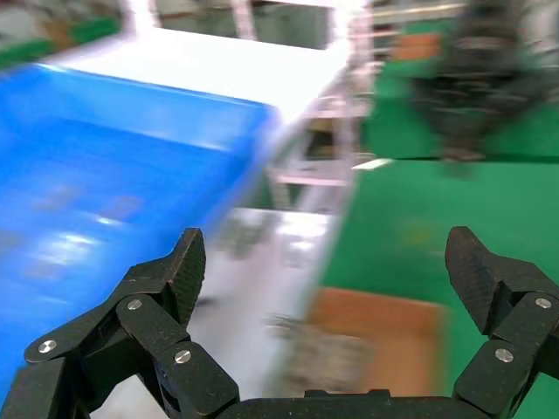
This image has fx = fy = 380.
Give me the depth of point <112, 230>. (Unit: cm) Point <112, 230> sits about 35.1 centimetres away.
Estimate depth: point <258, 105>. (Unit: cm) I'd estimate 40.8 centimetres.
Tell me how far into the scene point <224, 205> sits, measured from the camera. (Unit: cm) That's 34.2 centimetres.
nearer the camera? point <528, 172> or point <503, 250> Point <503, 250>, I think.
